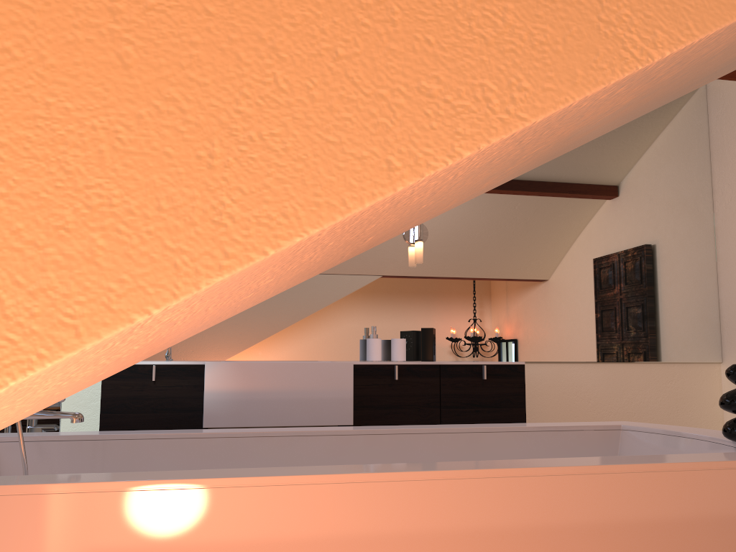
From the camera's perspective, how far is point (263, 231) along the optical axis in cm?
31

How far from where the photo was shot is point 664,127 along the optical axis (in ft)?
12.1

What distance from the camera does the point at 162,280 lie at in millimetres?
303

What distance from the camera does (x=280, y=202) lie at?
318 mm

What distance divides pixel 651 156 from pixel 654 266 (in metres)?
0.64

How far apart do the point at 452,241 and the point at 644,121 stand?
1398 mm

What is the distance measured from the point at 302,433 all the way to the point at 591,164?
251cm

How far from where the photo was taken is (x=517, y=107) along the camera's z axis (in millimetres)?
352

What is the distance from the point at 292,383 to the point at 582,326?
168 cm

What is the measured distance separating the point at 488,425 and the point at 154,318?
1824 millimetres

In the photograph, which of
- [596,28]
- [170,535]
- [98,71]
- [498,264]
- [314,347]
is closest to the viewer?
[98,71]

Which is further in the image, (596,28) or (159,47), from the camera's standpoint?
(596,28)

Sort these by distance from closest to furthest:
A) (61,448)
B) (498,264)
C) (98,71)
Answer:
(98,71)
(61,448)
(498,264)

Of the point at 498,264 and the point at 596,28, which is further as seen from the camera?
the point at 498,264

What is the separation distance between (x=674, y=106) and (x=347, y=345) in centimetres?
240

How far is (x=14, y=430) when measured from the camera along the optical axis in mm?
3822

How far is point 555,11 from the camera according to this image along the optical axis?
1.20ft

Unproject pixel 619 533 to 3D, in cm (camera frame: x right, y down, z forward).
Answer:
(51, 47, 130)

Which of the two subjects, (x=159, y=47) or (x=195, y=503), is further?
(x=195, y=503)

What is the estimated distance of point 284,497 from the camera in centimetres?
118

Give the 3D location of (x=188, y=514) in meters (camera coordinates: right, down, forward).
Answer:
(-0.32, 0.38, 1.14)

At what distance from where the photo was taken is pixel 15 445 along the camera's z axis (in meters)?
1.74

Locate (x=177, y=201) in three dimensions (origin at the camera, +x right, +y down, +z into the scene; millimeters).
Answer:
(-92, -48, 308)
